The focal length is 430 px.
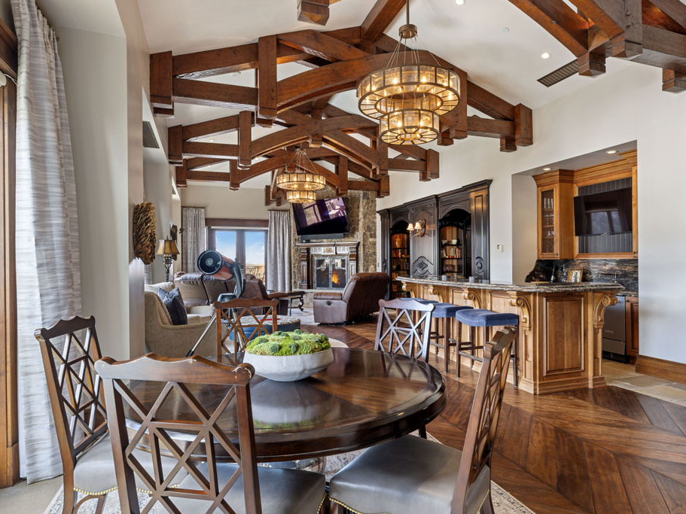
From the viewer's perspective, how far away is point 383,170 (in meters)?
7.28

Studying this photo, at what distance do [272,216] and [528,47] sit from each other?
8.23 meters

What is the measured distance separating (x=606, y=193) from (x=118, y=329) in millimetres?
5582

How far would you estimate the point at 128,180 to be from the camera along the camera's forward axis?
288 centimetres

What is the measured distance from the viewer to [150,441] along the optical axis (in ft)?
3.63

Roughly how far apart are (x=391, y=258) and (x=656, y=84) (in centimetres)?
641

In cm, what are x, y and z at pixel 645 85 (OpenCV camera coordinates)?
(311, -176, 427)

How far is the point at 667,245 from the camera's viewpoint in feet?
13.4

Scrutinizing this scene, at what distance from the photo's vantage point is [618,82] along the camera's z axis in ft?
15.0

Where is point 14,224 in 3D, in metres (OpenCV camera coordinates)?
(-1.73, -0.17, 2.31)

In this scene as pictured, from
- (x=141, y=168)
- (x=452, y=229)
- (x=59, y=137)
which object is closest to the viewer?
(x=59, y=137)

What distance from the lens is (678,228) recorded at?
3990mm

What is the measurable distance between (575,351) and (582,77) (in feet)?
10.5

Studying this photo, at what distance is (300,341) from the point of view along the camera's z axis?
1690mm

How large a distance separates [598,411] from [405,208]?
653 centimetres

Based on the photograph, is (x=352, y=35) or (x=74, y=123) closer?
(x=74, y=123)

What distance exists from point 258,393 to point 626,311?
4.82m

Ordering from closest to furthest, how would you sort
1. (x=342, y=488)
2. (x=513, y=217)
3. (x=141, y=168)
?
(x=342, y=488) → (x=141, y=168) → (x=513, y=217)

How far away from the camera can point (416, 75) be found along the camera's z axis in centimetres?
324

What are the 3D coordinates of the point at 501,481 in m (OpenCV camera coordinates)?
(0.86, 1.22, 2.30)

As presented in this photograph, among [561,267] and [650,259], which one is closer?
[650,259]

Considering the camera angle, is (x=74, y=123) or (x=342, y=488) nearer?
(x=342, y=488)

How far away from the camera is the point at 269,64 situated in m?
4.53
